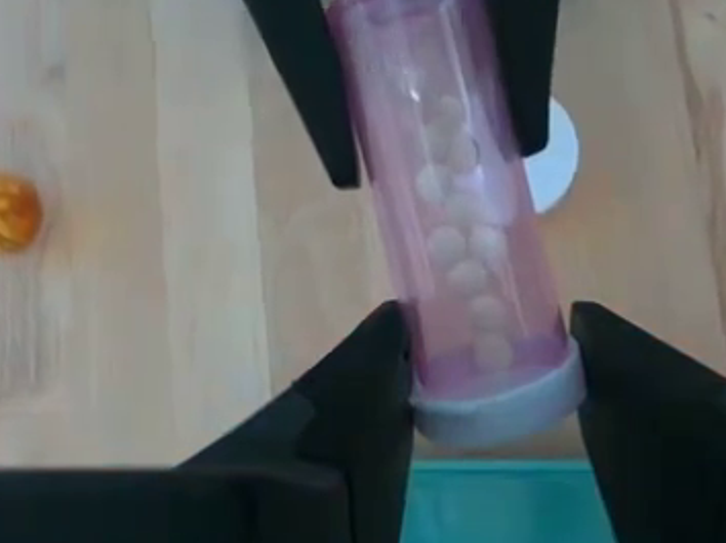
Input: If a curtain were drawn across the photo starting from the left edge, would the pink bottle at pixel x=497, y=357 be hidden before the centre is?
Output: No
Input: Scanning this photo from top to bottom, which do you reach first, the round white cap at pixel x=556, y=171 or the pink bottle at pixel x=497, y=357?
Output: The round white cap
Input: In a Cartesian frame with y pointing up over the image, would subtracting the y of the pink bottle at pixel x=497, y=357 from the y of the round white cap at pixel x=556, y=171 give a positive or negative number?
Output: Positive
